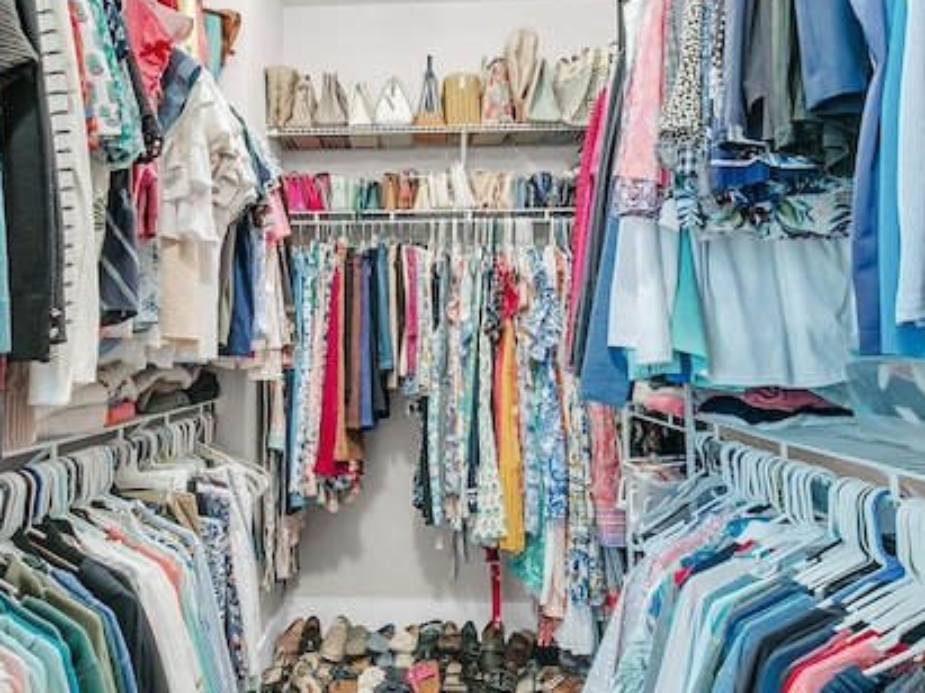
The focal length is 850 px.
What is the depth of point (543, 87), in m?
3.170
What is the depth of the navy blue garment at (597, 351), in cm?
171.6
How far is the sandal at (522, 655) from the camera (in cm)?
326.5
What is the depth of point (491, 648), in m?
3.268
